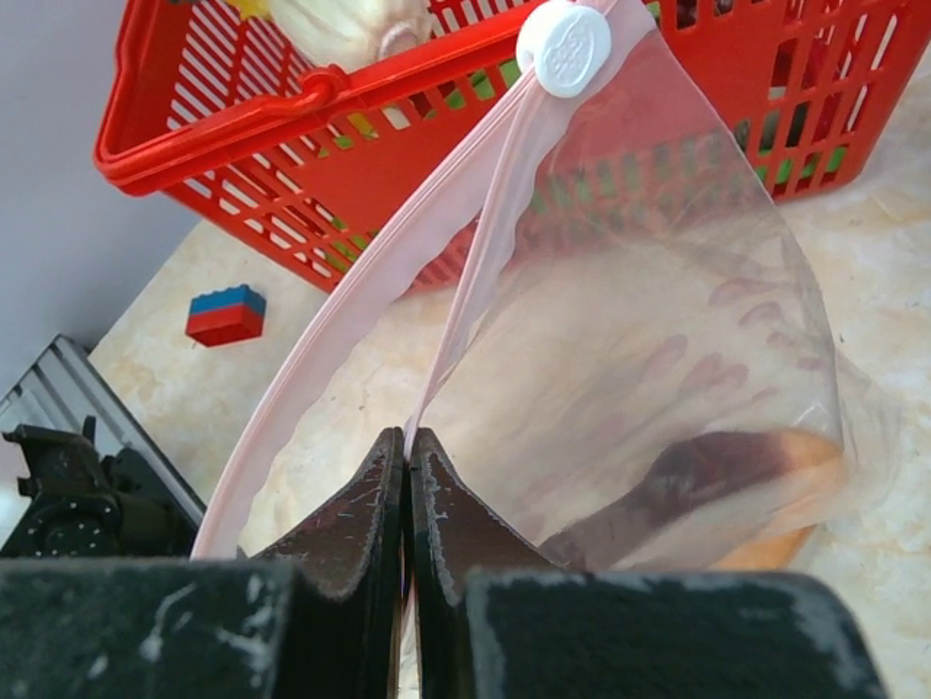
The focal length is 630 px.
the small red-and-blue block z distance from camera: 22.3 inches.
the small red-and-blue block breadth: 1.9 inches.
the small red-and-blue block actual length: 2.9 inches.
